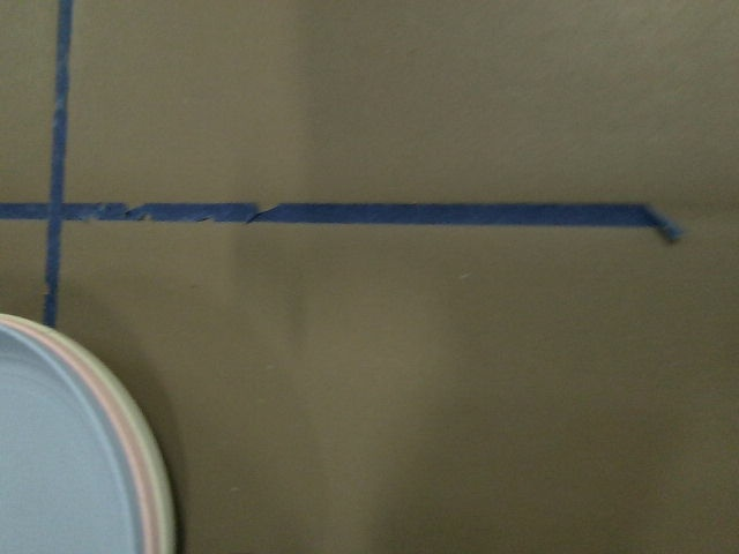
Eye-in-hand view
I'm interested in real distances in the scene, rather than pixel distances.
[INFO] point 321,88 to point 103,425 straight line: 19 cm
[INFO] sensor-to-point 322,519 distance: 26 cm
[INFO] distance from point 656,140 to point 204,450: 26 cm
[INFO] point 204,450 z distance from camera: 28 cm
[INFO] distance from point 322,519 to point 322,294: 11 cm
